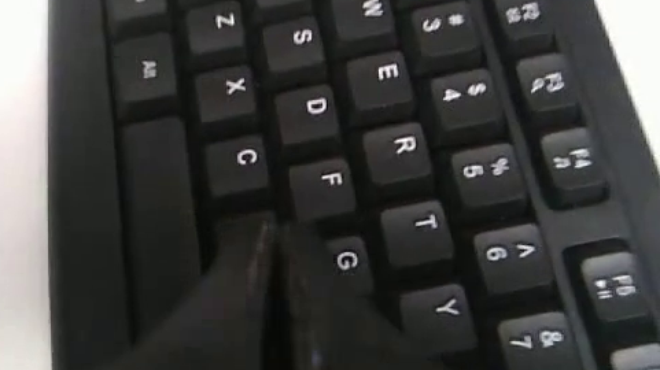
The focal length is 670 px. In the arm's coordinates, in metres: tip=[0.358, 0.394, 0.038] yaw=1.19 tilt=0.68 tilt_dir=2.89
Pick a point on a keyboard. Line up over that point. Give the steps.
Keyboard: at (376, 76)
Spot straight below the gripper: (284, 314)
Error right in the picture: about 0.023 m
Error up in the picture: about 0.056 m
Picture right, in the arm's axes = (cos(yaw), sin(yaw)) = (cos(1.19), sin(1.19)) = (0.372, 0.928)
Picture up, in the arm's axes = (-sin(yaw), cos(yaw)) = (-0.928, 0.372)
Move = error right * picture right + error up * picture up = 0.023 * (0.372, 0.928) + 0.056 * (-0.928, 0.372) = (-0.043, 0.042) m
New position = tip + move = (0.358, 0.394) + (-0.043, 0.042) = (0.315, 0.436) m
Length of the move = sqrt((-0.043)^2 + 0.042^2) = 0.060 m
Already lined up (within 0.02 m)? 0.060 >= 0.02, so no
